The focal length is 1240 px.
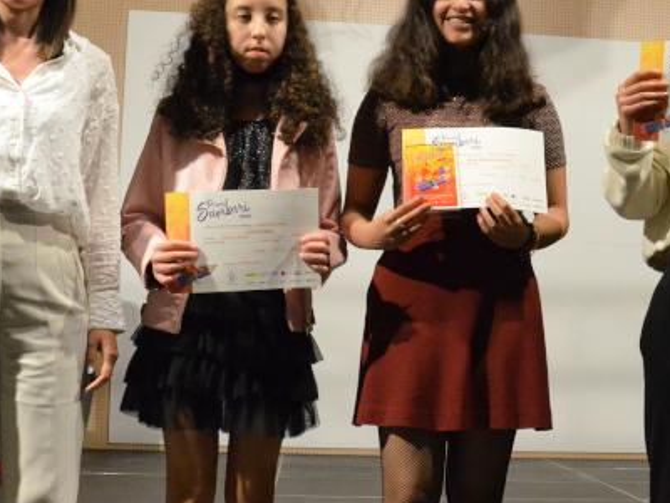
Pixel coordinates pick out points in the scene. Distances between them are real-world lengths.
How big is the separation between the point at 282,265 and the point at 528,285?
17.2 inches

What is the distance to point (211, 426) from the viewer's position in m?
2.22

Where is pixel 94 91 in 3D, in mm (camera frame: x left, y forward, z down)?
(392, 2121, -264)

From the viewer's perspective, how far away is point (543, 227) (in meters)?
2.13

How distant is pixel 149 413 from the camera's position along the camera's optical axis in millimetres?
2244

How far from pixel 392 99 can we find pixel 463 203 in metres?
0.30

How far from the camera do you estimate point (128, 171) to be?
24.3 ft

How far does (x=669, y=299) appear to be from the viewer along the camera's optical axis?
1976 mm

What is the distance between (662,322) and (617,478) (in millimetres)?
4823

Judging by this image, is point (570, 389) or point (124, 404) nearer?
point (124, 404)

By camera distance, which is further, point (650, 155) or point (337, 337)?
point (337, 337)

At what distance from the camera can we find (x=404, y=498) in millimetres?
2129

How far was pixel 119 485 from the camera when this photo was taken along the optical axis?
6.04 m

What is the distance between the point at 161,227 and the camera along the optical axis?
2.35m

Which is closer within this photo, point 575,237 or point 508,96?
point 508,96

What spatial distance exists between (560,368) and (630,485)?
1.18 m

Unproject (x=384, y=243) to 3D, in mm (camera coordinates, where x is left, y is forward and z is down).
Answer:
(-86, 2130, -13)

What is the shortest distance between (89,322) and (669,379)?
964 mm

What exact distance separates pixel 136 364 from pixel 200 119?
464 mm

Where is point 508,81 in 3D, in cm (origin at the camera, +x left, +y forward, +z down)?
(-31, 218, -30)

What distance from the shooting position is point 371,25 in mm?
7470
